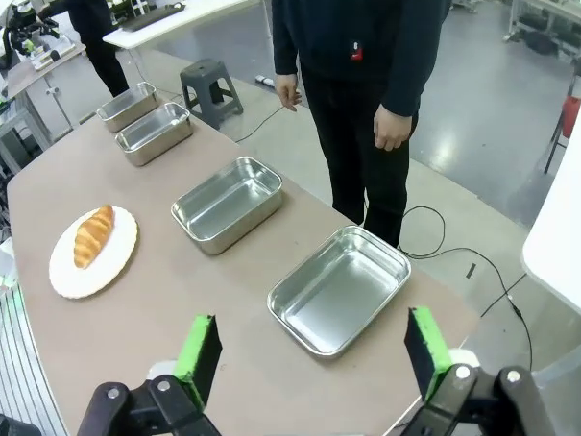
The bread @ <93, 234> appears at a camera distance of 23.8 inches.
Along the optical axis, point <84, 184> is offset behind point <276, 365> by 13.1 inches.
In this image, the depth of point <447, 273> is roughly 56.1 inches.
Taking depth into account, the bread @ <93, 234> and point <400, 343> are 22.7 inches apart.
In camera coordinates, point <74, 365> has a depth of 18.6 inches.
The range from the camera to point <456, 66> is 100.5 inches.
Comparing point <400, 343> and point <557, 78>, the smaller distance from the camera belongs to point <400, 343>.
